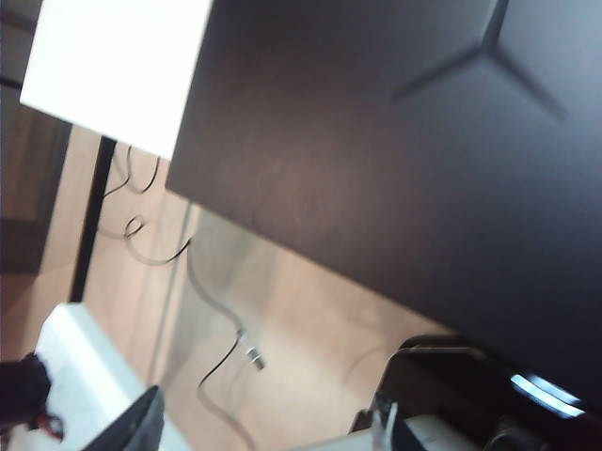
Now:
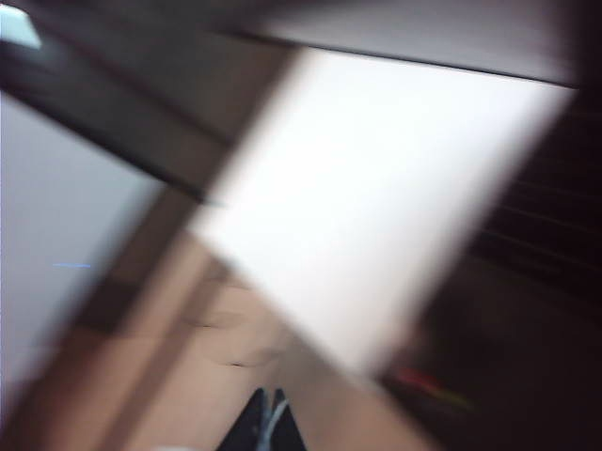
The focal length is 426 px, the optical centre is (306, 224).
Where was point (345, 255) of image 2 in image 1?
[141, 51]
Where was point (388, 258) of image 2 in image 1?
[177, 34]
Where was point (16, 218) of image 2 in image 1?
out of view
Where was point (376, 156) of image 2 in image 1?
out of view
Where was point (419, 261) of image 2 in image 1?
[203, 20]
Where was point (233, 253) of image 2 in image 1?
[47, 107]
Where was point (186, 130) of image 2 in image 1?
[9, 24]
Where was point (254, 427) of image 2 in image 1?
on the gripper
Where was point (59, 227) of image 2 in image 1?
out of view
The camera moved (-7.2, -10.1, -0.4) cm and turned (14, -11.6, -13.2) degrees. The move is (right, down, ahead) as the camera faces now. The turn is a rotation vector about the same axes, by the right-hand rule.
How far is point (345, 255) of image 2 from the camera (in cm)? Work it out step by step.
Match in image 1: (141, 51)
Lens distortion: small
Corrected for the turn = (141, 51) rotated by (-14, 11.6, 13.2) degrees = (269, 148)
Disparity in y = 148 - 255 = -107 px
Pixels from centre = 148 - 224 = -76 px
Depth = (focal length * move down - pixels from centre * move ahead) / disparity = (426 * (-10.1) - (-76) * (-0.4)) / (-107) = (-4302.6 - 30.4) / (-107) = -4333 / (-107) = 40.5 cm
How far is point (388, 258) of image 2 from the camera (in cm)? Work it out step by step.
Match in image 1: (177, 34)
Lens distortion: small
Corrected for the turn = (177, 34) rotated by (-14, 11.6, 13.2) degrees = (303, 140)
Disparity in y = 140 - 258 = -118 px
Pixels from centre = 140 - 224 = -84 px
Depth = (focal length * move down - pixels from centre * move ahead) / disparity = (426 * (-10.1) - (-84) * (-0.4)) / (-118) = (-4302.6 - 33.6) / (-118) = -4336.2 / (-118) = 36.7 cm
